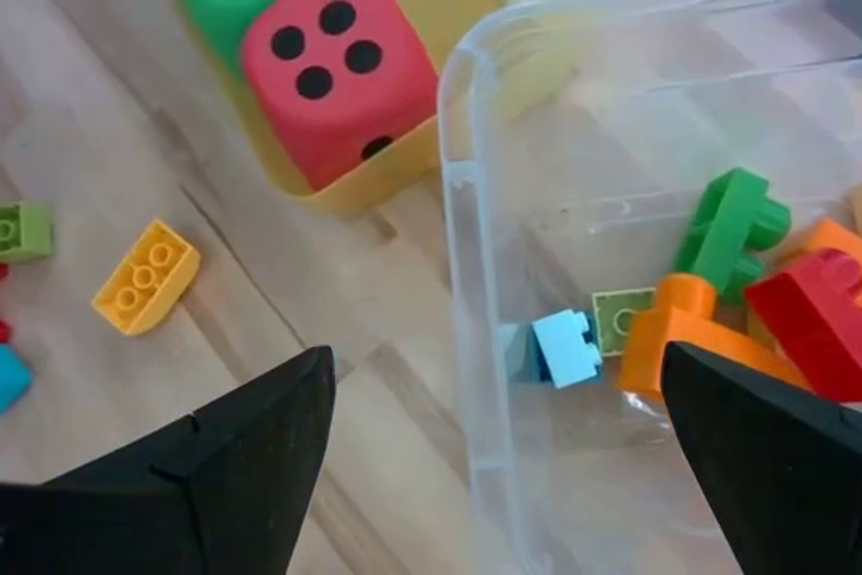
To close up the packing gap between the gripper and the lime green block at <615, 304>, which direction should the lime green block at <615, 304> be pushed, as seen from the camera, right or left?
[A] right
[B] left
B
In a copy of this image mirrored top-to-bottom, is the orange block at <679, 318> to the left or right of the red block at <845, 342>?
[A] left
[B] right
A
Would you agree or disagree with calling it a mistake to say the lime green block at <615, 304> is right of the gripper from the camera's view?
[A] disagree
[B] agree
A
From the middle of the image, which direction, left or right, should a sideways sweep go so that it reaches the border having never met the orange block at <679, 318>?
[A] right
[B] left
B
Turn this photo upside down. Is the gripper then to the right or left of the red block at <845, 342>?
[A] right
[B] left
A
